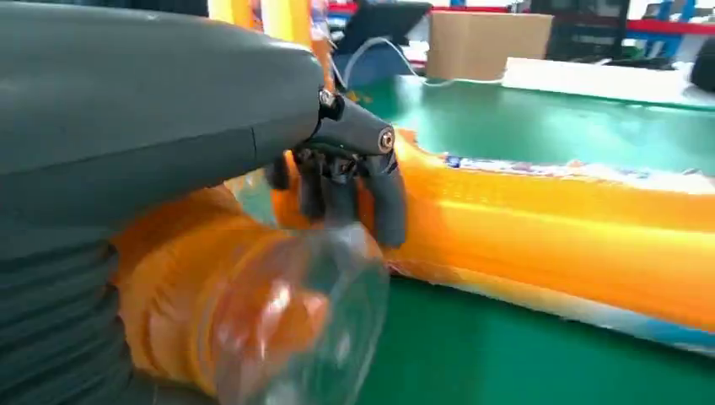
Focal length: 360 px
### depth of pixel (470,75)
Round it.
0.65m

